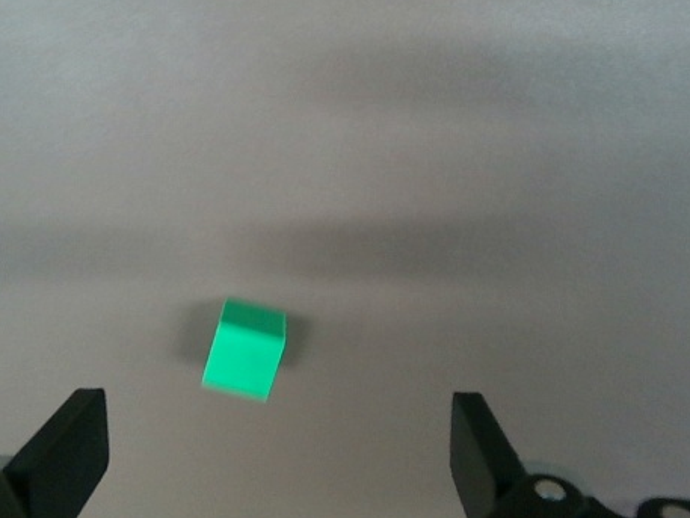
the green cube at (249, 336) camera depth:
30 centimetres.
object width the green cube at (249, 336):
3 centimetres.
